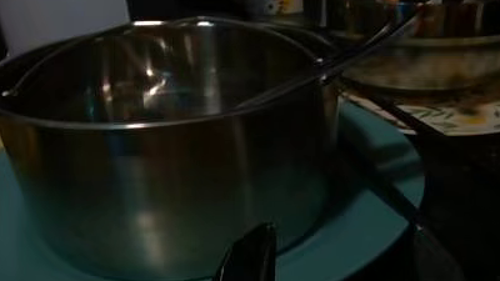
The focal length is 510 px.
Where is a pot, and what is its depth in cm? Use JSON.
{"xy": [141, 170], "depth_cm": 16.9}
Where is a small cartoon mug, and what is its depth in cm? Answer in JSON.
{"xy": [266, 0], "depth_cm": 55.1}
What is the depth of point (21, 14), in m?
0.425
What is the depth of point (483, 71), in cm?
34.8
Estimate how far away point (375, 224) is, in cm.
20.3
